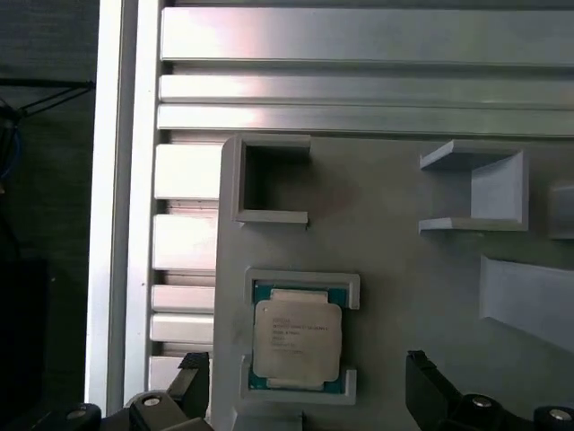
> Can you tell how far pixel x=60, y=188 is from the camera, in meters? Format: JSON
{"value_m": 1.076}
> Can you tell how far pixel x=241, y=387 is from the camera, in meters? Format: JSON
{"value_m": 0.177}
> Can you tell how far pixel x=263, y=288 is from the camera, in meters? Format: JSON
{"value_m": 0.180}
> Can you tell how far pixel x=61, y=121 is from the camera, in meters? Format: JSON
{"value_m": 1.088}
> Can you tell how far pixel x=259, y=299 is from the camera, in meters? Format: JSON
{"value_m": 0.179}
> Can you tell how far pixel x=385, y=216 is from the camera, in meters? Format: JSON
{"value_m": 0.189}
